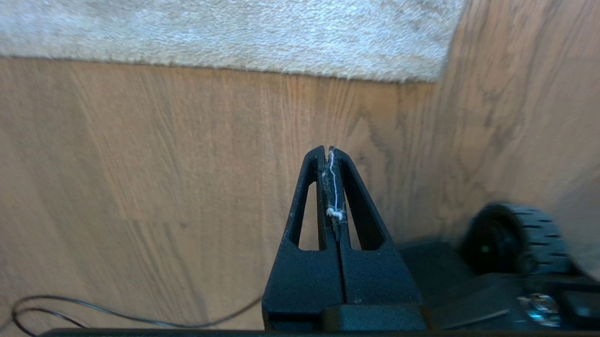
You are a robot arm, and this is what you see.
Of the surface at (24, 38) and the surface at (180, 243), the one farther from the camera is the surface at (180, 243).
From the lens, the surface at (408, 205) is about 51.8cm away.
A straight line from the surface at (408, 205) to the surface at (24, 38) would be 59.3cm long.
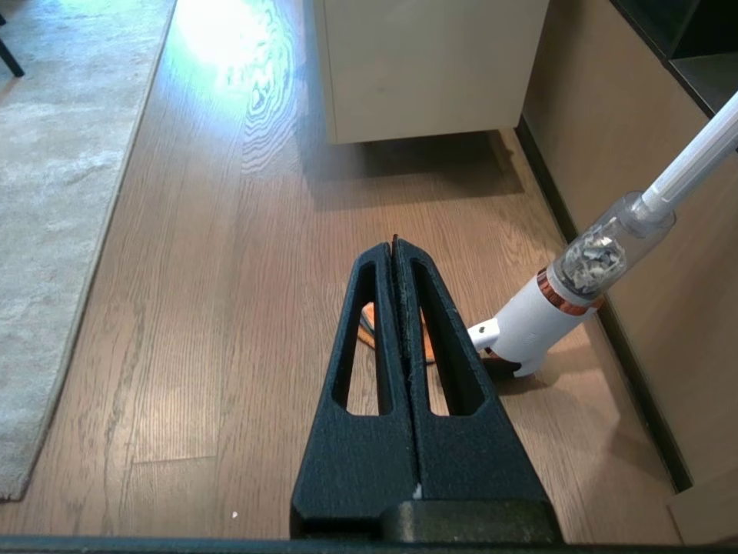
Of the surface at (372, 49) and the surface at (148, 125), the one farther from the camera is the surface at (148, 125).
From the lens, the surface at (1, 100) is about 128.6cm away.
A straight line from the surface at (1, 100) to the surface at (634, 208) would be 153.6cm long.
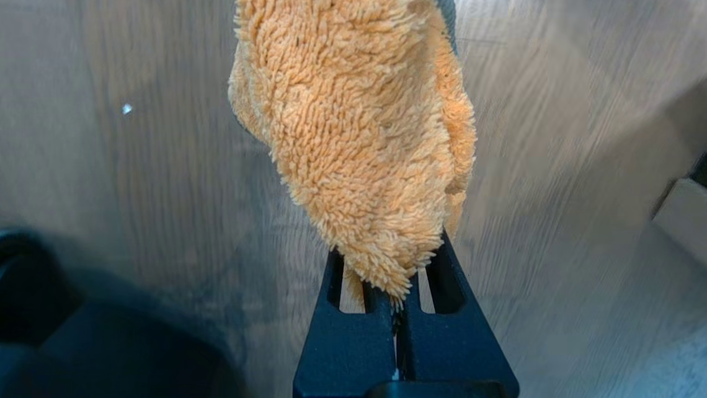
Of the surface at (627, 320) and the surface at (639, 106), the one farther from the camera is the surface at (627, 320).
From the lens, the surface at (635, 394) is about 68.9cm away.
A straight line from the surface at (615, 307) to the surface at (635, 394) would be 25.4cm long.
